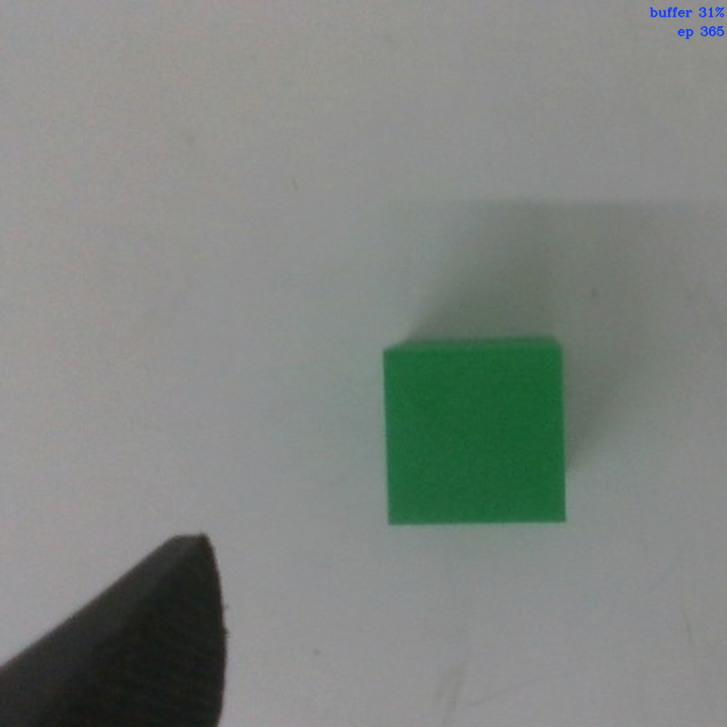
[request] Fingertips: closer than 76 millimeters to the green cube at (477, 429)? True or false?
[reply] False.
